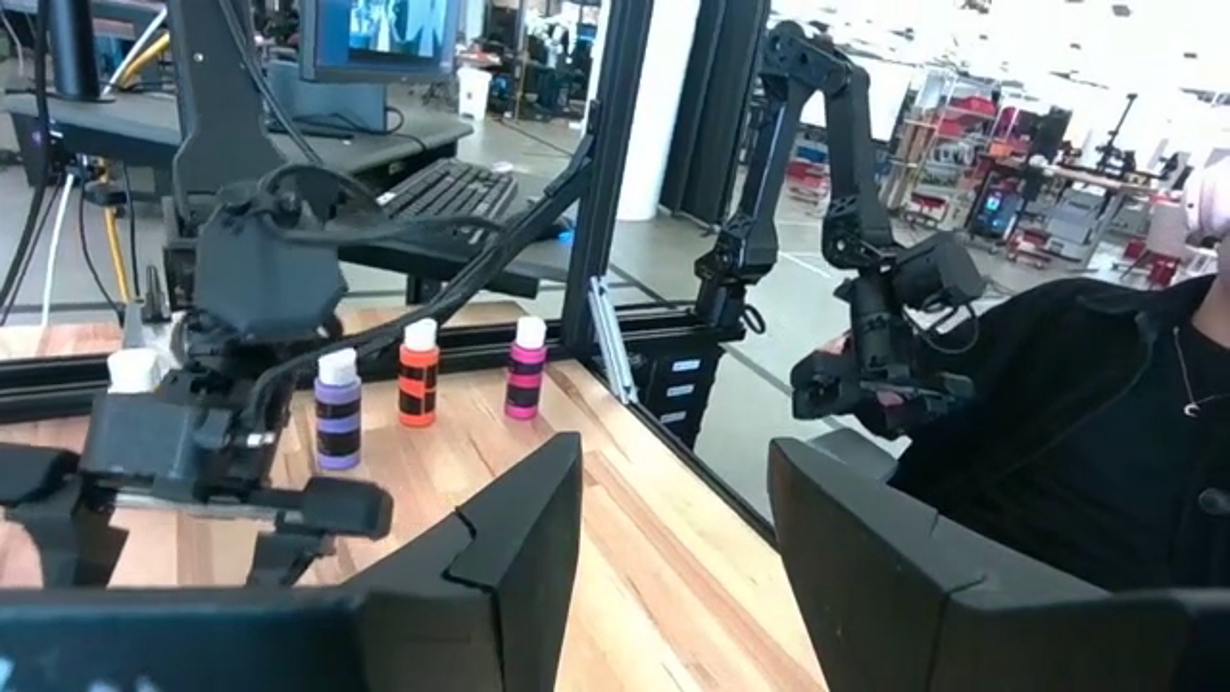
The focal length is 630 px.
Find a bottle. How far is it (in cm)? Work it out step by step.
Position in the image: (527, 358)
Edges: (520, 417), (534, 318)
Size in the image = √((534 − 520)² + (417 − 318)²) = 100 px
Actual size ≈ 10.1 cm
Distance = focal length × actual size ÷ size in the image = 630 × 10.1 ÷ 100 = 63.6 cm
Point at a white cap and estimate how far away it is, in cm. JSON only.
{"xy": [135, 371], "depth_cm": 41.7}
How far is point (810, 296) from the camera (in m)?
3.863
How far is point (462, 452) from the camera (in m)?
0.554
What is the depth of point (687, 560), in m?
0.485
